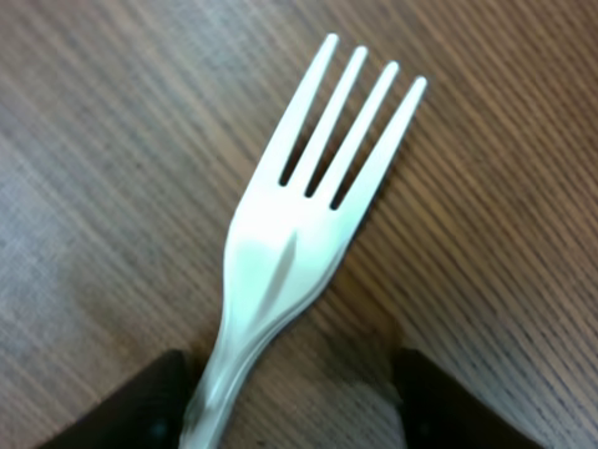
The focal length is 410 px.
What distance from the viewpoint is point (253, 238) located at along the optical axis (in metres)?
0.095

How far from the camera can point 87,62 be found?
0.093 m

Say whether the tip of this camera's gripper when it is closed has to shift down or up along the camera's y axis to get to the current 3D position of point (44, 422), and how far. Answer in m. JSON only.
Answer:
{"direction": "down", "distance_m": 0.018}

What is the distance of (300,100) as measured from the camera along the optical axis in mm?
94

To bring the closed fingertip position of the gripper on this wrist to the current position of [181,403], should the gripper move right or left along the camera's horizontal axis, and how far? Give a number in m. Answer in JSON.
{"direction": "left", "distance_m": 0.025}

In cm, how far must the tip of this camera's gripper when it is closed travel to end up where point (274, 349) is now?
0.8

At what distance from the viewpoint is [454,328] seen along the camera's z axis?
0.100 meters

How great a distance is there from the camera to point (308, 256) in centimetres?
9.5

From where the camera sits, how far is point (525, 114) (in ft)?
0.308

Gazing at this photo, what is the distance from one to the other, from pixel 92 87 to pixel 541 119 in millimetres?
105

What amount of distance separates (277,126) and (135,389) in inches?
2.44

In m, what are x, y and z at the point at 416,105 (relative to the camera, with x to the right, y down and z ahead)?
(0.027, -0.028, 0.094)

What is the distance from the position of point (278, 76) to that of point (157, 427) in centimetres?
7.8

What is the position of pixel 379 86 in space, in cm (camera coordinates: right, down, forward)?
(1.9, -3.2, 9.3)

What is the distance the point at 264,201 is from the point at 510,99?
2.43 inches

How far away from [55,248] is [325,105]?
0.244 feet

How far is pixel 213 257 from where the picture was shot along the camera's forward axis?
9.9 centimetres

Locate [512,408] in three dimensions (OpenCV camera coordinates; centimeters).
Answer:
(5.5, 4.7, 10.2)

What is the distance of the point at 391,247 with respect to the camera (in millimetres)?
98

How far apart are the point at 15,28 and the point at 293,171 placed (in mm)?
72

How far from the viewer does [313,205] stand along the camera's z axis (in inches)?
3.71

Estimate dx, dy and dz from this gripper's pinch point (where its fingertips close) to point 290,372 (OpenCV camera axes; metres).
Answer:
(-0.001, 0.003, 0.007)
